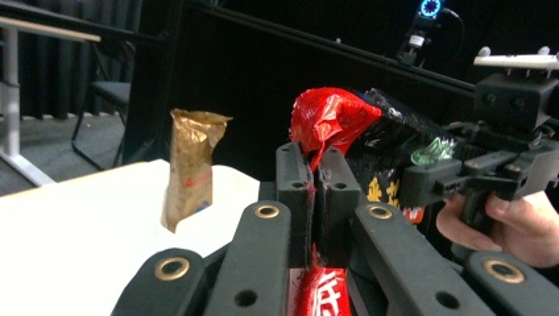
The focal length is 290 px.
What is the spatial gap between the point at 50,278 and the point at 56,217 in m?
0.105

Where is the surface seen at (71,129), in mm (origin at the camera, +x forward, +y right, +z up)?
(2003, -1466, 203)

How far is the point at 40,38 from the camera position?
1.775 meters

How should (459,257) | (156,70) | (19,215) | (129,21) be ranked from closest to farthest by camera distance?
1. (459,257)
2. (19,215)
3. (156,70)
4. (129,21)

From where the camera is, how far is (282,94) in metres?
1.013

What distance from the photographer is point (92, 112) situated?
2.270 m

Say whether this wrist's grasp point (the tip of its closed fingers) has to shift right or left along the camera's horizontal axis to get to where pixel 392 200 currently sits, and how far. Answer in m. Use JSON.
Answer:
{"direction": "right", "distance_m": 0.055}

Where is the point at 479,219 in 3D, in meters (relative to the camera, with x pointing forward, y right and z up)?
(0.227, 0.160, -0.049)

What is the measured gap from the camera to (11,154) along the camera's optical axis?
4.775 feet

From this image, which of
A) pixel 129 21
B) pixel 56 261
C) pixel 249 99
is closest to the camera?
pixel 56 261

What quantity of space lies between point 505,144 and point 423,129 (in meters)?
0.093

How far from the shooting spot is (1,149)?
1472mm

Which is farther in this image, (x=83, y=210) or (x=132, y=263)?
(x=83, y=210)

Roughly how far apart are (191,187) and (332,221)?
0.300 meters

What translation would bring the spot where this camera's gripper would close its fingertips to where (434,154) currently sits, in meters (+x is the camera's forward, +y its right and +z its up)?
(0.056, 0.083, 0.010)

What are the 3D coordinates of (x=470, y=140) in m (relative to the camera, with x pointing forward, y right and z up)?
(0.222, 0.149, 0.014)

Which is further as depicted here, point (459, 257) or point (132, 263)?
point (132, 263)

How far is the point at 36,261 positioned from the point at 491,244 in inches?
17.03

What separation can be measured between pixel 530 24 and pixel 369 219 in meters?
1.003

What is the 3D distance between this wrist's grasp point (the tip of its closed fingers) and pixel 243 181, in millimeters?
322

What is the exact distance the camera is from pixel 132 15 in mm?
2249

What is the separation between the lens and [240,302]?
47 mm

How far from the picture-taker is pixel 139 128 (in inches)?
54.47

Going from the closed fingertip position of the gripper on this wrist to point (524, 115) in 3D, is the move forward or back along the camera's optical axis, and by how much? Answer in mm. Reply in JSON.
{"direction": "forward", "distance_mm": 87}

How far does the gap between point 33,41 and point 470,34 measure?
7.535ft

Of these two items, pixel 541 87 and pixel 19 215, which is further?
pixel 19 215

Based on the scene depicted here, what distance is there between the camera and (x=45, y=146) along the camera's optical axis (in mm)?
1708
